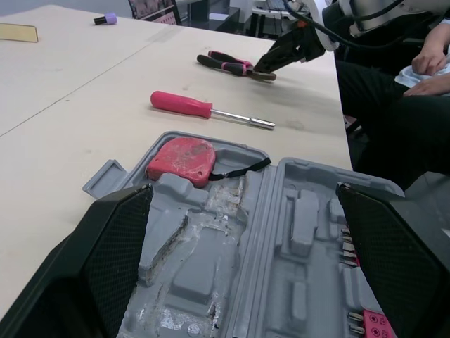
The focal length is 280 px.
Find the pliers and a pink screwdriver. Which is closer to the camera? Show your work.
Pliers: at (218, 60), depth ≈ 54.3 cm
Pink screwdriver: at (164, 101), depth ≈ 37.6 cm
Compare the depths: 37.6 < 54.3
Answer: pink screwdriver
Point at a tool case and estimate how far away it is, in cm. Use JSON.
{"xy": [241, 260], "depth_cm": 19.7}
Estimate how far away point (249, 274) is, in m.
0.190
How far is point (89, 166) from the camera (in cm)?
28.6
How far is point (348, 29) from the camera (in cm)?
35.8
